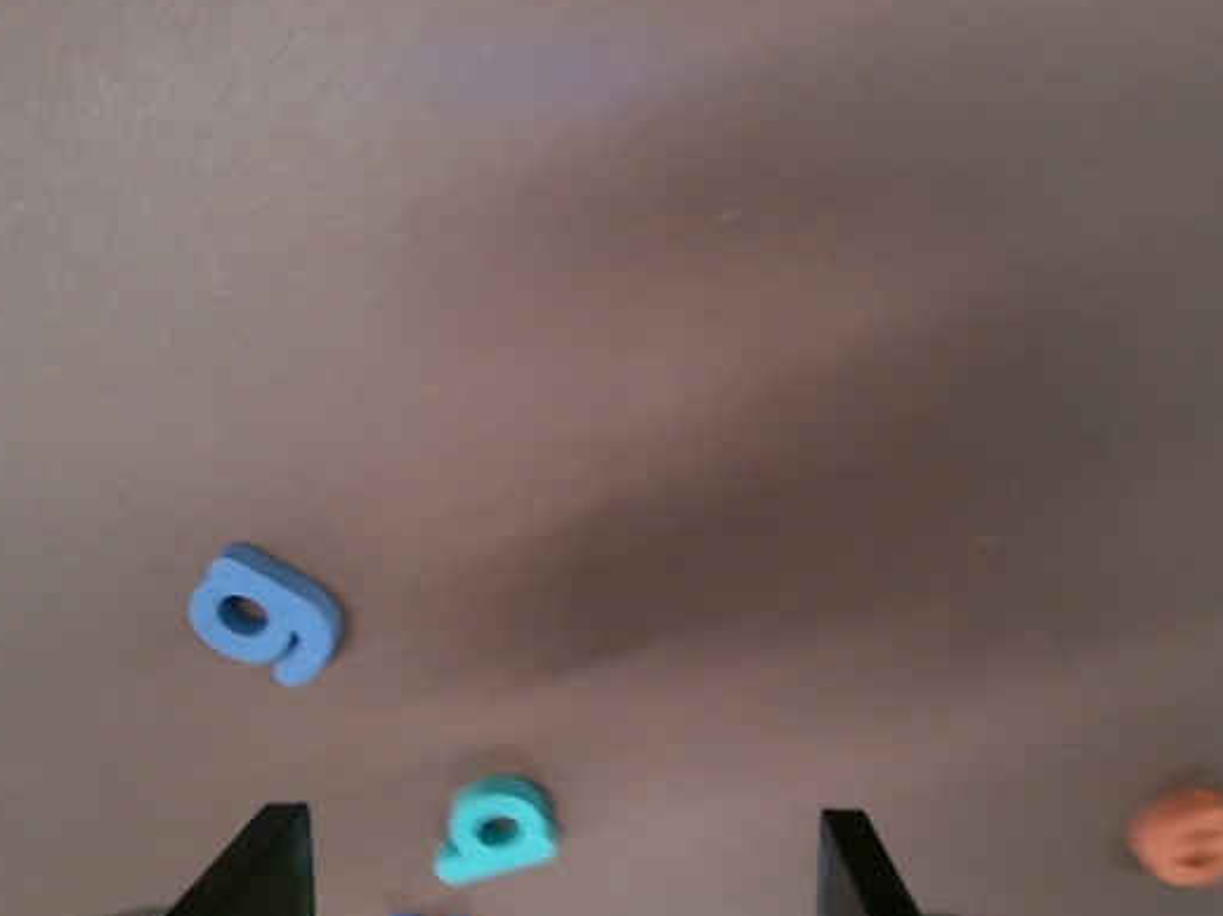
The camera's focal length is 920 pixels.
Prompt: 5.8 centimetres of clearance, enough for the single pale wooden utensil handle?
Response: I don't see the single pale wooden utensil handle anywhere in the frame.

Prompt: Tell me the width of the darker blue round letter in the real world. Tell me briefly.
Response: The darker blue round letter measures 3.4 centimetres across.

